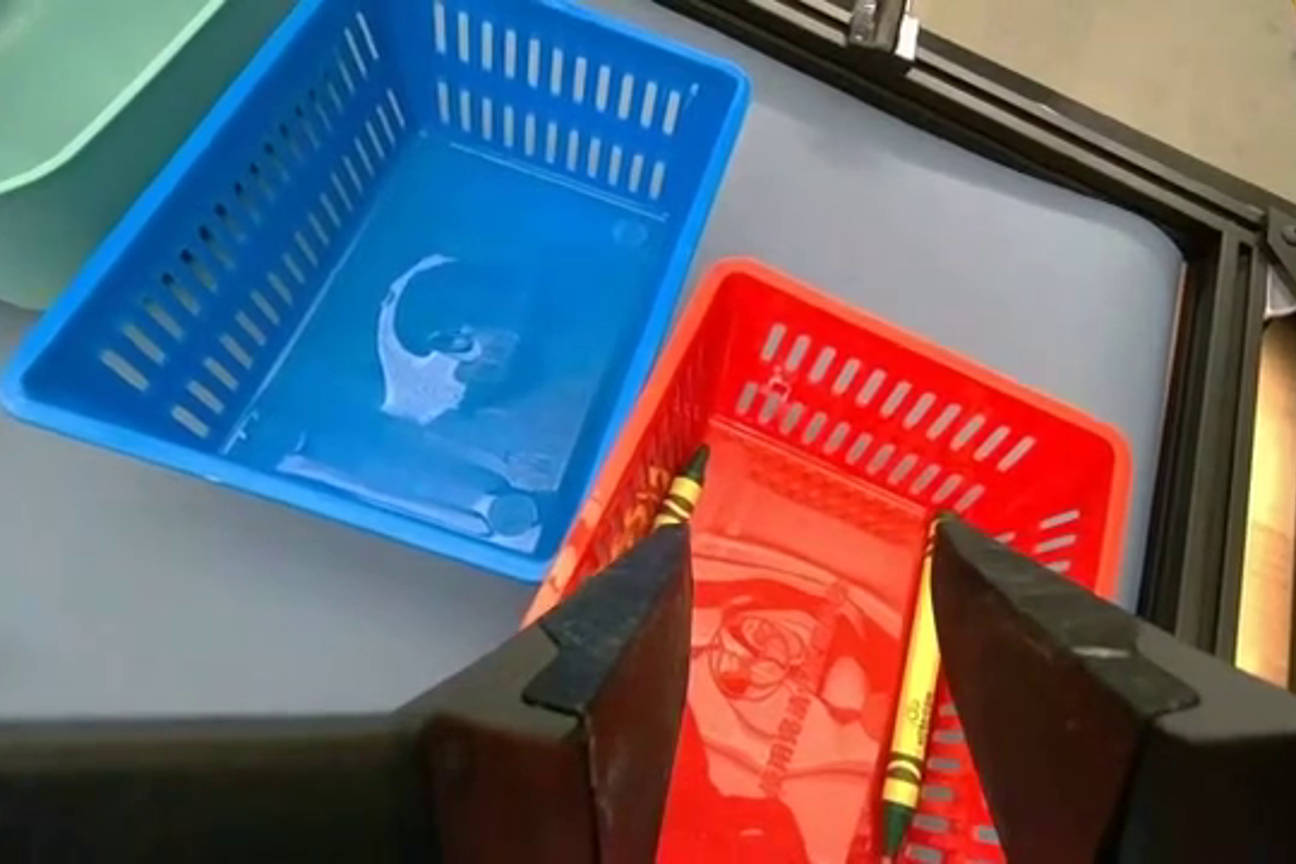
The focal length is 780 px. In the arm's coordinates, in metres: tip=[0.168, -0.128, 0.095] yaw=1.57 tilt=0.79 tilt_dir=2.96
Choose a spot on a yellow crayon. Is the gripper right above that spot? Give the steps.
Yellow crayon: pixel (910, 740)
Where the gripper would land: (716, 660)
Error right in the image ≈ 0.049 m
Error up in the image ≈ -0.020 m
Image right, in the arm's axes = (cos(yaw), sin(yaw)) = (cos(1.57), sin(1.57)) = (0.001, 1.000)
Image up, in the arm's axes = (-sin(yaw), cos(yaw)) = (-1.000, 0.001)
Move = error right × image right + error up × image up = 0.049 × (0.001, 1.000) + (-0.020) × (-1.000, 0.001) = (0.020, 0.049) m
Goal = tip + move = (0.168, -0.128) + (0.020, 0.049) = (0.188, -0.079) m
Distance to move = √(0.020² + 0.049²) = 0.053 m
Lined up (within 0.02 m)? 0.053 ≥ 0.02, so no
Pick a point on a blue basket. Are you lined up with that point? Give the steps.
Blue basket: pixel (351, 332)
Where the gripper would land: (716, 660)
Error right in the image ≈ -0.107 m
Error up in the image ≈ 0.087 m
Image right, in the arm's axes = (cos(yaw), sin(yaw)) = (cos(1.57), sin(1.57)) = (0.001, 1.000)
Image up, in the arm's axes = (-sin(yaw), cos(yaw)) = (-1.000, 0.001)
Move = error right × image right + error up × image up = -0.107 × (0.001, 1.000) + 0.087 × (-1.000, 0.001) = (-0.087, -0.107) m
Goal = tip + move = (0.168, -0.128) + (-0.087, -0.107) = (0.081, -0.235) m
Distance to move = √((-0.087)² + (-0.107)²) = 0.138 m
Lined up (within 0.02 m)? 0.138 ≥ 0.02, so no
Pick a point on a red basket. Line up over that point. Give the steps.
Red basket: pixel (870, 433)
Where the gripper would land: (716, 660)
Error right in the image ≈ 0.039 m
Error up in the image ≈ 0.060 m
Image right, in the arm's axes = (cos(yaw), sin(yaw)) = (cos(1.57), sin(1.57)) = (0.001, 1.000)
Image up, in the arm's axes = (-sin(yaw), cos(yaw)) = (-1.000, 0.001)
Move = error right × image right + error up × image up = 0.039 × (0.001, 1.000) + 0.060 × (-1.000, 0.001) = (-0.060, 0.039) m
Goal = tip + move = (0.168, -0.128) + (-0.060, 0.039) = (0.108, -0.089) m
Distance to move = √((-0.060)² + 0.039²) = 0.072 m
Lined up to begin with (within 0.02 m)? 0.072 ≥ 0.02, so no
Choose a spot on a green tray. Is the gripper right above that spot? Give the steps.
Green tray: pixel (106, 70)
Where the gripper would land: (716, 660)
Error right in the image ≈ -0.191 m
Error up in the image ≈ 0.167 m
Image right, in the arm's axes = (cos(yaw), sin(yaw)) = (cos(1.57), sin(1.57)) = (0.001, 1.000)
Image up, in the arm's axes = (-sin(yaw), cos(yaw)) = (-1.000, 0.001)
Move = error right × image right + error up × image up = -0.191 × (0.001, 1.000) + 0.167 × (-1.000, 0.001) = (-0.167, -0.191) m
Goal = tip + move = (0.168, -0.128) + (-0.167, -0.191) = (0.001, -0.319) m
Distance to move = √((-0.167)² + (-0.191)²) = 0.254 m
Lined up (within 0.02 m)? 0.254 ≥ 0.02, so no
